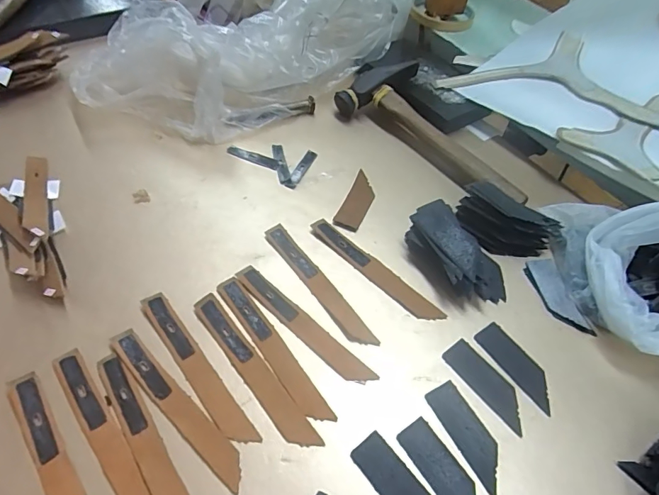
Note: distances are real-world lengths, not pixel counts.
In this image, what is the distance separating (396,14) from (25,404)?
510 mm

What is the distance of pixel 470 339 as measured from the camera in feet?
1.031

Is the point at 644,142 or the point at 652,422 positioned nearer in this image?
the point at 652,422

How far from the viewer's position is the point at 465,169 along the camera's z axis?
1.349ft

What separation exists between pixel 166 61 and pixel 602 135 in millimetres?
427

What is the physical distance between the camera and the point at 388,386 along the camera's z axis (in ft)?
0.952

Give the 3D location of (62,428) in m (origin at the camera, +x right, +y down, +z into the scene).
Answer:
(-0.157, 0.107, 0.260)

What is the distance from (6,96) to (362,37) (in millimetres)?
374

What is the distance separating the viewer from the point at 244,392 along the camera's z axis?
11.11 inches

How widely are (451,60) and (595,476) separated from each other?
42.4 centimetres

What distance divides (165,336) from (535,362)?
256mm

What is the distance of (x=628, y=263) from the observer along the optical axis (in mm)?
349

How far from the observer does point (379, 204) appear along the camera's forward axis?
0.397 m

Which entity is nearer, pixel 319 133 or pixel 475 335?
pixel 475 335

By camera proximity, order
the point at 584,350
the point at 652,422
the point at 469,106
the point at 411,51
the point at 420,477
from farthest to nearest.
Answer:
the point at 411,51 > the point at 469,106 > the point at 584,350 > the point at 652,422 > the point at 420,477

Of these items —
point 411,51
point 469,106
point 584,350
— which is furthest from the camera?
point 411,51

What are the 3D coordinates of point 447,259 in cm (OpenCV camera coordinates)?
(8.7, 0.9, 32.6)

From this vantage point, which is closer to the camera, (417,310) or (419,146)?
(417,310)

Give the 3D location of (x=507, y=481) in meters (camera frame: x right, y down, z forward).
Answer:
(0.104, 0.137, 0.258)

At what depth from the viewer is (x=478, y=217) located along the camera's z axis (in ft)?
1.205

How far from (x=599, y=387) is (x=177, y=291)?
30.2 cm

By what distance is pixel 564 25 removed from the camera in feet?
1.591

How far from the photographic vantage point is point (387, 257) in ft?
1.179
